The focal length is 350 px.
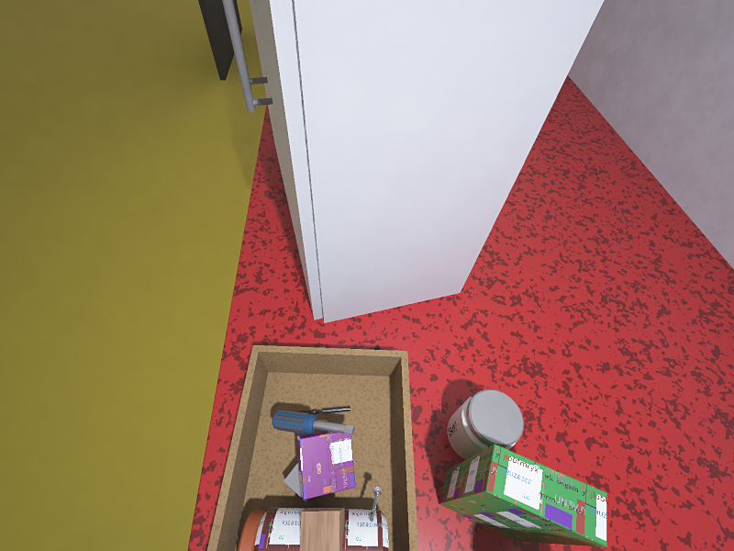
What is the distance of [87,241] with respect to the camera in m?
1.578

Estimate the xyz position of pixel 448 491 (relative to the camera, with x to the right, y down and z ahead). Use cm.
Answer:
(9.3, 24.7, 40.0)

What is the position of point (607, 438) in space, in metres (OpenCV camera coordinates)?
(0.330, 0.223, 0.479)

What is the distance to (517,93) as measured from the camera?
31.7 cm

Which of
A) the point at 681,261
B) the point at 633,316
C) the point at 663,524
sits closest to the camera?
the point at 663,524

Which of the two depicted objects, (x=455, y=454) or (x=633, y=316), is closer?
(x=455, y=454)

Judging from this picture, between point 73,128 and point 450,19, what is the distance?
2.634 meters

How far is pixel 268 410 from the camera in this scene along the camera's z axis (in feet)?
1.553

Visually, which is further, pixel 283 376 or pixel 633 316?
pixel 633 316

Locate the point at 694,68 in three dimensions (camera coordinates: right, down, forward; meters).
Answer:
(0.689, -0.436, 0.738)

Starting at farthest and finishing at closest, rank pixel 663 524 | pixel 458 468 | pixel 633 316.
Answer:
pixel 633 316 > pixel 663 524 > pixel 458 468

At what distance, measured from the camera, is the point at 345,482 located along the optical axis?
38.9 cm

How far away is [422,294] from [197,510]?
1.349 feet

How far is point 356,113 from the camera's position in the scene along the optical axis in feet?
0.950

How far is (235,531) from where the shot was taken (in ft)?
1.260

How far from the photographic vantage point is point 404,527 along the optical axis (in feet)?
1.226

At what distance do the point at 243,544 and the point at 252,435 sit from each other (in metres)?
0.119

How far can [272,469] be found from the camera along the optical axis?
433 millimetres

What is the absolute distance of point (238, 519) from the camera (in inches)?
15.44

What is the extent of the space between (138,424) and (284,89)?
4.203ft

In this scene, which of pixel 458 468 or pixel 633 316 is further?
pixel 633 316

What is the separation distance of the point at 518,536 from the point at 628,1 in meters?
1.220

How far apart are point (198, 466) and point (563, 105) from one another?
5.058 feet
